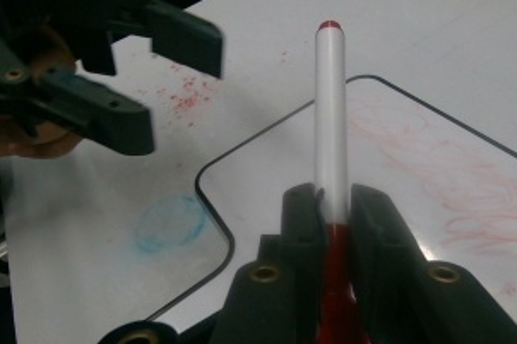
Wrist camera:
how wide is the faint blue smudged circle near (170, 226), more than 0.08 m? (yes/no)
No
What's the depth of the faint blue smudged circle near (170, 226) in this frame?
0.238 m
